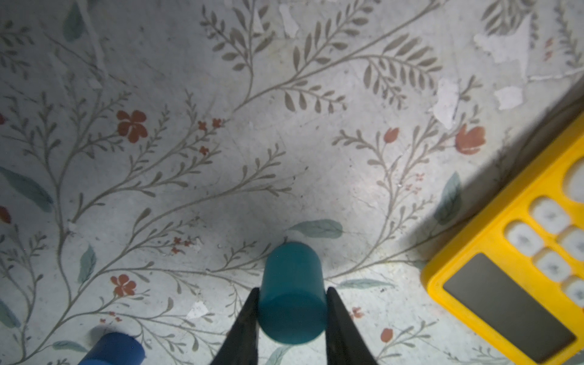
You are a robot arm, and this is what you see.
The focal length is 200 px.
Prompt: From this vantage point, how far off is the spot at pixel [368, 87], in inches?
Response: around 3.2 inches

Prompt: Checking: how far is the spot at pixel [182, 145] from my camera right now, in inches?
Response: around 3.6 inches

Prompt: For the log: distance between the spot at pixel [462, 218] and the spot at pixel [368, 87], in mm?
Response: around 73 millimeters

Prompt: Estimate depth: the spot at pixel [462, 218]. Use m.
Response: around 0.097 meters

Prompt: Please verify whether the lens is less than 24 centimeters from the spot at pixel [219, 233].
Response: yes

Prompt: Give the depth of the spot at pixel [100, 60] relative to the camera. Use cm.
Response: around 8.2 centimeters

